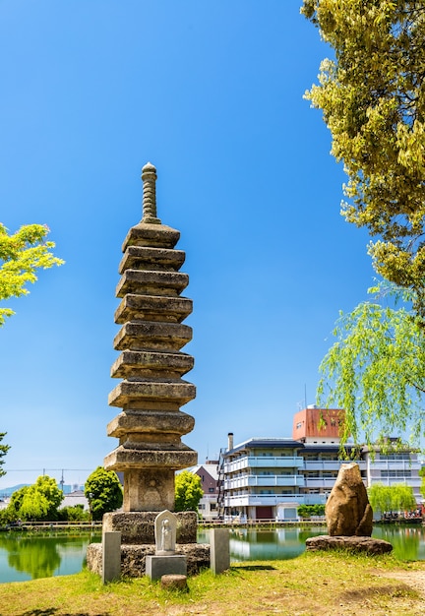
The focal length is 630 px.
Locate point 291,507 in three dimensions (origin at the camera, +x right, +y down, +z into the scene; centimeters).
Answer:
(871, 2191, 6881)

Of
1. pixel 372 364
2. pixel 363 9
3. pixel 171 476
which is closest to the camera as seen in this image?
pixel 363 9

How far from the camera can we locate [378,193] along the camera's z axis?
12.6 metres

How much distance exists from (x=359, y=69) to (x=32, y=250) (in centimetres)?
772

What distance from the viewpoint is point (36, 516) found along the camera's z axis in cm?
5897

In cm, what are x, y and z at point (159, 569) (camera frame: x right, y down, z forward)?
(-106, 524, 1256)

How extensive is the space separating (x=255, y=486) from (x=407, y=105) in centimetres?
6361

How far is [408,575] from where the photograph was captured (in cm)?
1434

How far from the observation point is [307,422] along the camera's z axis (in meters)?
78.2

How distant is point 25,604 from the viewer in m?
11.6

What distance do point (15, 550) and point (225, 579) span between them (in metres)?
23.0

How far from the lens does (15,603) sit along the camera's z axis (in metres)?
11.7

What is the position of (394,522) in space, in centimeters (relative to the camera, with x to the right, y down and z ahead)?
(1812, 2136, 6247)

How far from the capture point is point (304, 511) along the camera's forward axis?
6588cm

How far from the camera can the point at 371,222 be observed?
44.1 ft

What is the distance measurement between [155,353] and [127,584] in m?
5.28

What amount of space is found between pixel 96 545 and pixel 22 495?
52.3m

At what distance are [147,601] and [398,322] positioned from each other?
13.8 meters

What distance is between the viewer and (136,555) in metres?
13.2

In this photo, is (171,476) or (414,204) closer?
(414,204)

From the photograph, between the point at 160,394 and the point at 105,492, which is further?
the point at 105,492

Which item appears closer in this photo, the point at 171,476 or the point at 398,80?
the point at 398,80

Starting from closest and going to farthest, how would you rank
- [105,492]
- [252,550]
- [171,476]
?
[171,476]
[252,550]
[105,492]
